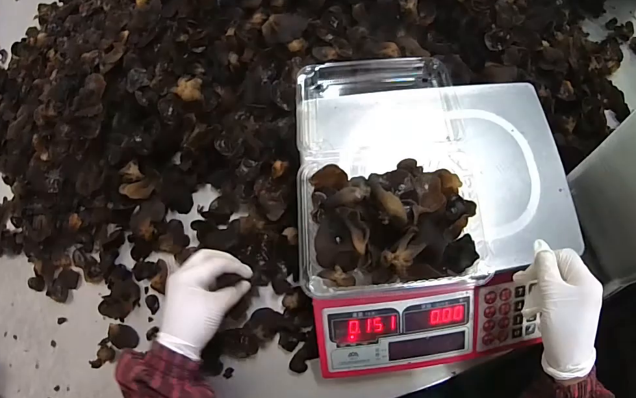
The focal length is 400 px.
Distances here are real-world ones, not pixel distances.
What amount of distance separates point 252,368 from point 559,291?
0.349 m

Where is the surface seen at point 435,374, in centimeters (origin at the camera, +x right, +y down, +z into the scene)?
(14.2, 21.2, 43.4)

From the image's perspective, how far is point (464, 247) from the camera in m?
0.349

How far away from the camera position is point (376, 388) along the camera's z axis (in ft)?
1.424

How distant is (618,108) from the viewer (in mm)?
532

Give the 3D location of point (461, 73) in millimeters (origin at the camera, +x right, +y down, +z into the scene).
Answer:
(195, -166, 496)

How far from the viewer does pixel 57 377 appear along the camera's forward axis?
450 mm

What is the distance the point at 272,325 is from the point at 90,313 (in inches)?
10.59

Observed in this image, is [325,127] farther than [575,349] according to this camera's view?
Yes

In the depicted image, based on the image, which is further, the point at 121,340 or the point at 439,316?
the point at 121,340

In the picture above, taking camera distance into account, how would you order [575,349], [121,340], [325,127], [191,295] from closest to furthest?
1. [575,349]
2. [191,295]
3. [325,127]
4. [121,340]

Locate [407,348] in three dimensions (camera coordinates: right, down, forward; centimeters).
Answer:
(9.7, 16.1, 40.4)

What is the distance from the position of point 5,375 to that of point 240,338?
429 millimetres

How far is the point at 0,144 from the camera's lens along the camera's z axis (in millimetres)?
579

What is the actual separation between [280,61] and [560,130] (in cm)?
41.9

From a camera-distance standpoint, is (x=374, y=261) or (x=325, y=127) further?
(x=325, y=127)

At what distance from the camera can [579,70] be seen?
0.520m

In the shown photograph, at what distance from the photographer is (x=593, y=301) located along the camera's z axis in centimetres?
27.3

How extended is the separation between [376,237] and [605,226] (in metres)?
0.336

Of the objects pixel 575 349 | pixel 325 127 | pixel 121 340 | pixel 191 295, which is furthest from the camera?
pixel 121 340

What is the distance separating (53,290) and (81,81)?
31.5 cm

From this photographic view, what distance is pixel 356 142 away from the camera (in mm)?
421

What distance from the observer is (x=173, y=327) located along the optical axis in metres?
0.367
